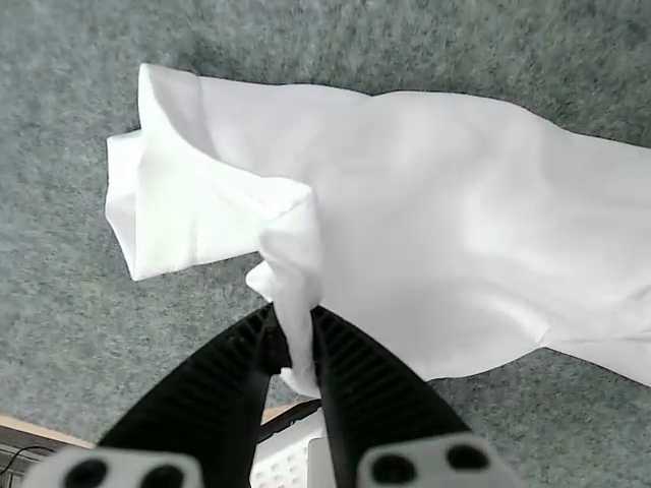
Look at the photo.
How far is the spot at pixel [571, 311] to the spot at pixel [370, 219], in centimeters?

9.7 centimeters.

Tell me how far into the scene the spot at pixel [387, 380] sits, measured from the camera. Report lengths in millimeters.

99 millimeters.

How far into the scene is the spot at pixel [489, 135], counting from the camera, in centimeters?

17.3 centimeters.

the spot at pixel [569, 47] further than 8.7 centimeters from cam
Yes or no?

Yes.

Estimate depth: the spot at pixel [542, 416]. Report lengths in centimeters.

25.5 centimeters.

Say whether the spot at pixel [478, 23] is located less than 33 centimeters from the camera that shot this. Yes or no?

Yes.

